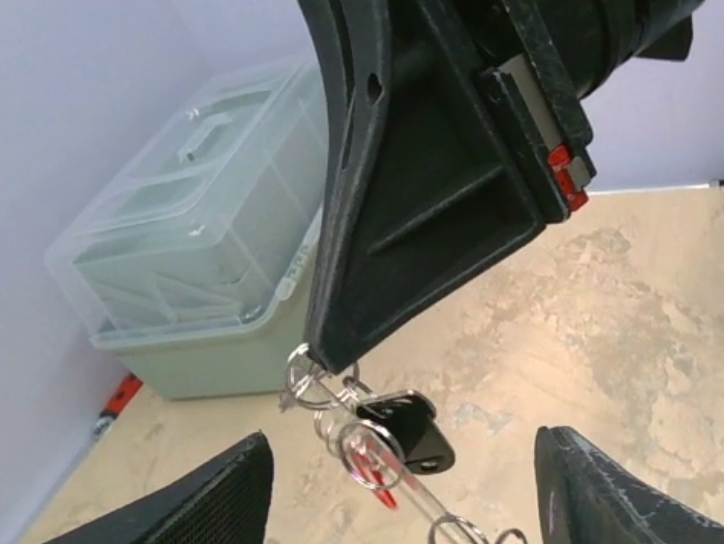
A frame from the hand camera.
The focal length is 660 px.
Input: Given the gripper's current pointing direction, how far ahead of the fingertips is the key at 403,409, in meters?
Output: 0.037 meters
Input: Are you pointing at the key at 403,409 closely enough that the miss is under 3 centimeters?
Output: nope
